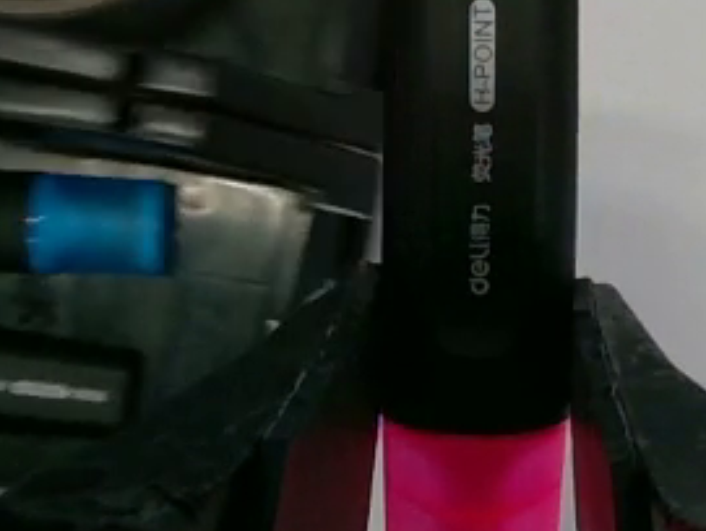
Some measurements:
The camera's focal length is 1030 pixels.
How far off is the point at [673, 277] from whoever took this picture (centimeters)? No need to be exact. Roughly 30 cm.
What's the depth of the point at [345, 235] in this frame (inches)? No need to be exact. Roughly 10 in.
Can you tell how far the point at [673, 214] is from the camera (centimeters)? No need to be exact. Roughly 30 cm.
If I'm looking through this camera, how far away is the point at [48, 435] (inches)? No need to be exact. Roughly 12 in.
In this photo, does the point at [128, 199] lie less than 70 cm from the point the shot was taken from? Yes.
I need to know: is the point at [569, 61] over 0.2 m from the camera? No.
